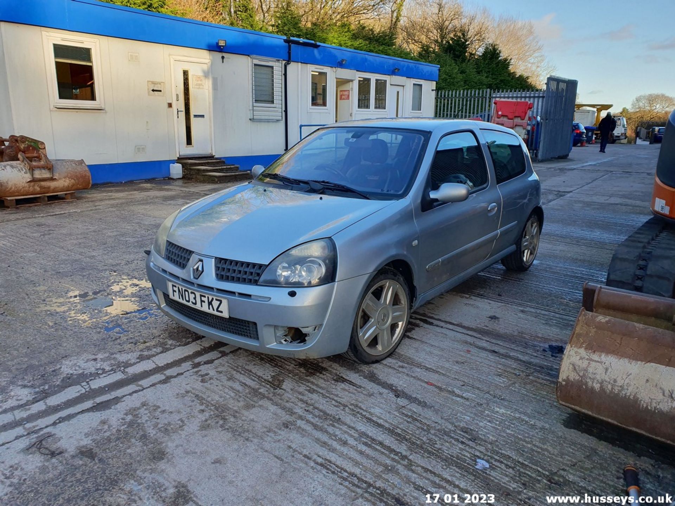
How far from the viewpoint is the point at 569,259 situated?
21.0 feet

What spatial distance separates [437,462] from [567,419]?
95 centimetres

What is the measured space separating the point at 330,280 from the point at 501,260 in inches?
130

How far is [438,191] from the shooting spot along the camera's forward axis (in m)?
3.83

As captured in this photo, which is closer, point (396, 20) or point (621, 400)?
point (621, 400)

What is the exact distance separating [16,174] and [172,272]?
685 cm

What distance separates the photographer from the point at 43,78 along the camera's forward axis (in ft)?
34.6

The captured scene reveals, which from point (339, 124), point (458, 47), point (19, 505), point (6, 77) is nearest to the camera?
point (19, 505)

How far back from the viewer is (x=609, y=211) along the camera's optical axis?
977 cm

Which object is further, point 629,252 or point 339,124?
point 339,124

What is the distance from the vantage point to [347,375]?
3.44 m

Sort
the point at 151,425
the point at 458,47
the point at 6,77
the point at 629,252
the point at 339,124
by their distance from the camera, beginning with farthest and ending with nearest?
the point at 458,47
the point at 6,77
the point at 339,124
the point at 629,252
the point at 151,425

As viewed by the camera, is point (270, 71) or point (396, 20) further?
point (396, 20)

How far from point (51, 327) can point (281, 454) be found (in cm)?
257

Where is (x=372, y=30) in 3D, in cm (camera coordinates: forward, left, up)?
(2864, -200, 1273)

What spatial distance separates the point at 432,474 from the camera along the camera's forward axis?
2.50m

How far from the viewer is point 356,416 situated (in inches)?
117

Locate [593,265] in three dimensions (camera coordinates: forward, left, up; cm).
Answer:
(614, -314, -15)

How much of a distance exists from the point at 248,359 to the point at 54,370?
130cm

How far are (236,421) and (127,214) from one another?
259 inches

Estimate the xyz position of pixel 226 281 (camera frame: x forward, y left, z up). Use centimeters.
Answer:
(315, 70, -18)

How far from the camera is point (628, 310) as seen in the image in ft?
8.86

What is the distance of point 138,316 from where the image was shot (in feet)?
14.3
